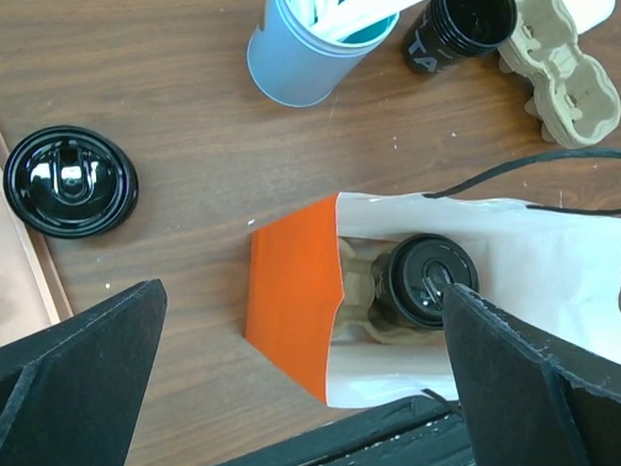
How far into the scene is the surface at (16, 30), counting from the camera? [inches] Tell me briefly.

Depth: 18.0 inches.

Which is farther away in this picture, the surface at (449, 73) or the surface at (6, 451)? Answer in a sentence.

The surface at (449, 73) is farther.

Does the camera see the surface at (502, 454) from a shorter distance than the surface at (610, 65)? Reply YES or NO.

YES

